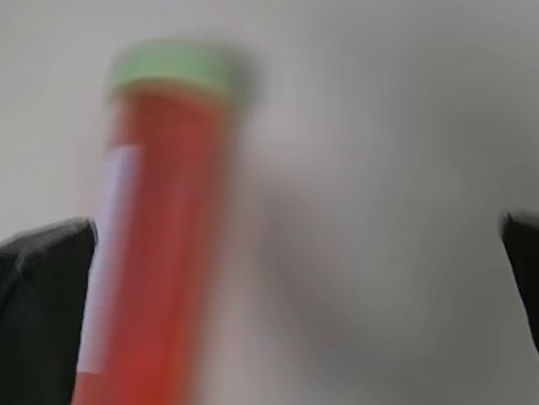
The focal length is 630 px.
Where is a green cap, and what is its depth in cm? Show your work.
Pixel: (210, 68)
Endpoints: (114, 65), (244, 73)
Size in pixels = √((244 − 114)² + (73 − 65)²) = 130 px
Real size ≈ 3.7 cm
Depth = focal length × real size ÷ size in pixels = 630 × 3.7 ÷ 130 = 17.9 cm
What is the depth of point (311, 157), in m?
0.17
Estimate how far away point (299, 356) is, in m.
0.16
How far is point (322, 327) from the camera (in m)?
0.16
